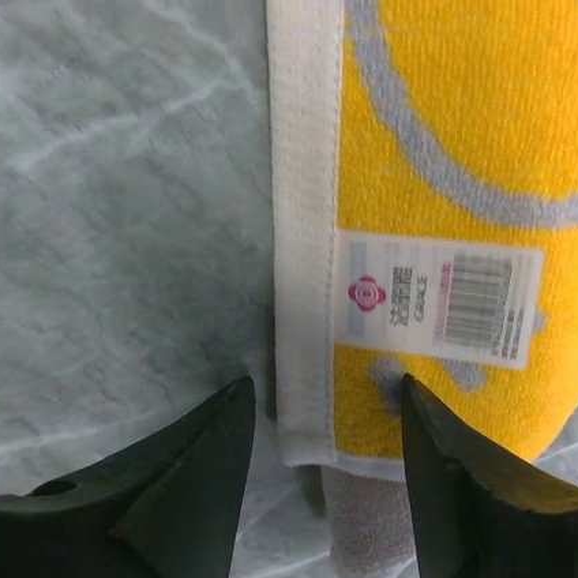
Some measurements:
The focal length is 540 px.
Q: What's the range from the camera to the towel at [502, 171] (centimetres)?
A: 11.6 centimetres
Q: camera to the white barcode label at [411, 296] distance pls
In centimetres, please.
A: 13.0 centimetres
